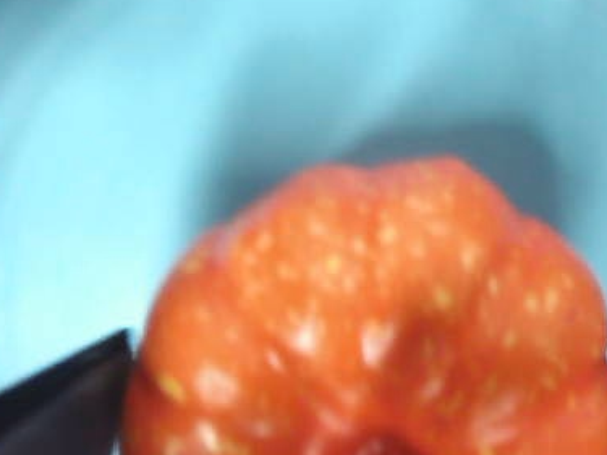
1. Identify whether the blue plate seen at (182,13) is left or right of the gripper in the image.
Left.
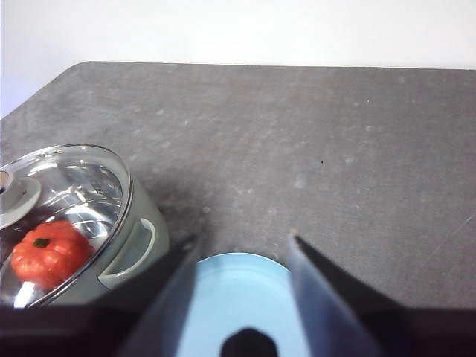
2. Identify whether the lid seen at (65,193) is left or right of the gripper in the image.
Left.
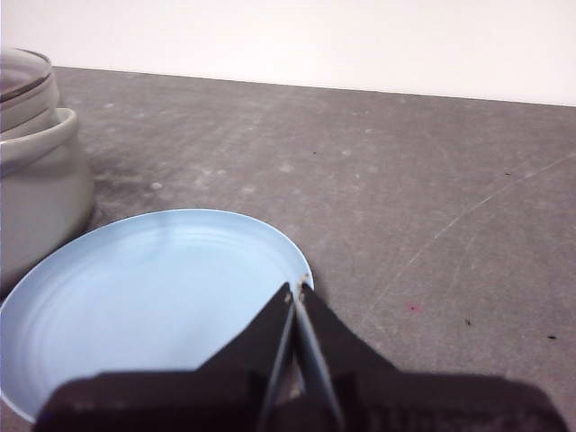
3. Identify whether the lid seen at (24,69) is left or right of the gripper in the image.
Left.
